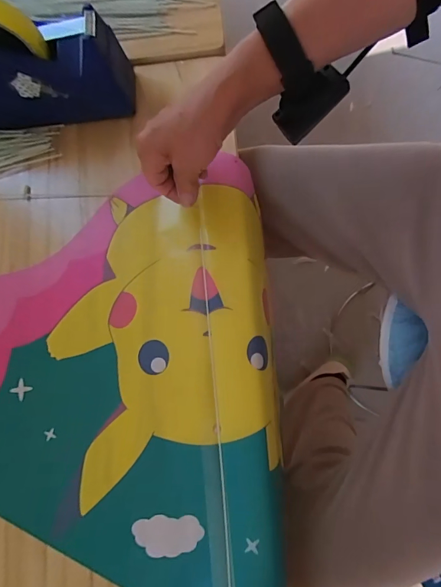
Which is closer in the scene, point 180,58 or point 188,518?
point 188,518

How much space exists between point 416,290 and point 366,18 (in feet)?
0.86

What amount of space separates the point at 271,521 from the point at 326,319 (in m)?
0.56

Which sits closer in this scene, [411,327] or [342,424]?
[411,327]

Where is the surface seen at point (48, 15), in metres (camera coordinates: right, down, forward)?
(-0.210, -0.352, 0.528)

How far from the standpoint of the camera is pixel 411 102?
3.300 feet

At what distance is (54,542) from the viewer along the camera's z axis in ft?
1.27

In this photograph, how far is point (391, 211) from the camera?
428 millimetres

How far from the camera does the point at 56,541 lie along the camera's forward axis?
386 mm

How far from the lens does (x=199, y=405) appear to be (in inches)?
15.63

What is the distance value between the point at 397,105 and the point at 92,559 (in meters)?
1.19

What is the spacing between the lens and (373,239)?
434mm

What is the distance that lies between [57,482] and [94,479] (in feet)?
0.12

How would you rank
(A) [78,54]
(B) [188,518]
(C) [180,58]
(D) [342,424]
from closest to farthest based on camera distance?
(B) [188,518] → (A) [78,54] → (C) [180,58] → (D) [342,424]

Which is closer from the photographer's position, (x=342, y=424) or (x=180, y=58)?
(x=180, y=58)

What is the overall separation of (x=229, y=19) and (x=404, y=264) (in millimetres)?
1082

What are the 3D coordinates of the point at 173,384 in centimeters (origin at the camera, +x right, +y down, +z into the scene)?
(-4.5, 10.0, 40.8)

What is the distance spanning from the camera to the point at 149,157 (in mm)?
366

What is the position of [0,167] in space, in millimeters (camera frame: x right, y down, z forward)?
(-259, -150, 503)

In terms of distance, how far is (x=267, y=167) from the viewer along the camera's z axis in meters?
0.50

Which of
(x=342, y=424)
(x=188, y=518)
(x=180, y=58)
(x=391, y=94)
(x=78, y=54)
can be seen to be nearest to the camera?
(x=188, y=518)

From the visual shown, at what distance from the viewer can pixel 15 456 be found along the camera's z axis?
414 mm

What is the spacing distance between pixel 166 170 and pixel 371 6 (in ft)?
0.71
